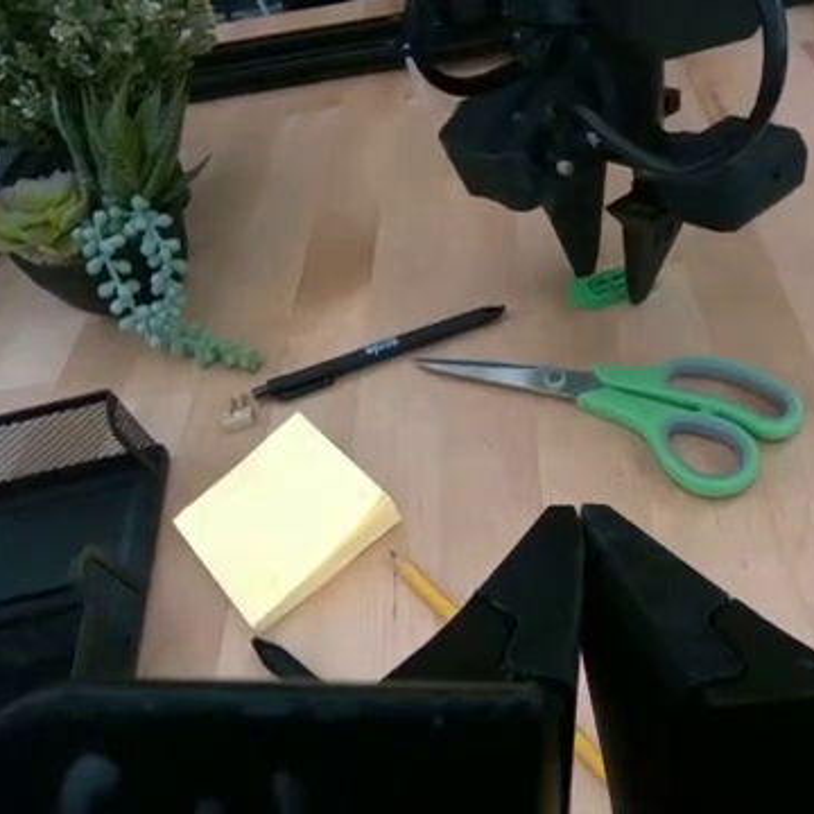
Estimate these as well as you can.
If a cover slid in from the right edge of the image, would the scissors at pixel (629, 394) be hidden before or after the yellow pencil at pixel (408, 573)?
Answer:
before
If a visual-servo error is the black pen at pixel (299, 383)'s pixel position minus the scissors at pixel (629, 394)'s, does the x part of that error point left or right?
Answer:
left
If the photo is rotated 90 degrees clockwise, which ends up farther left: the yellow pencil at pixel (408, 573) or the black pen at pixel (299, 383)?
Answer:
the yellow pencil
